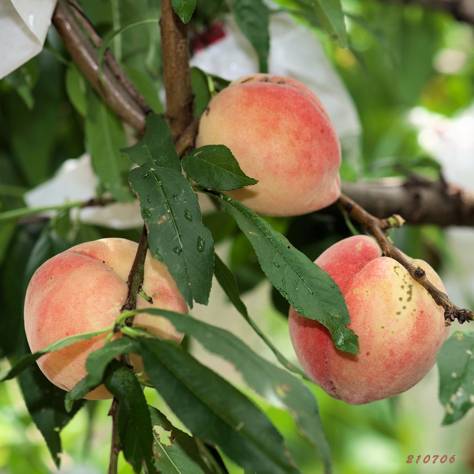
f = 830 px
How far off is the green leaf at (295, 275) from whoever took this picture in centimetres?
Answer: 38.3
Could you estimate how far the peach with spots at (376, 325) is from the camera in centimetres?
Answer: 38.7
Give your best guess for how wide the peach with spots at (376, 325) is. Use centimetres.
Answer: 7.5
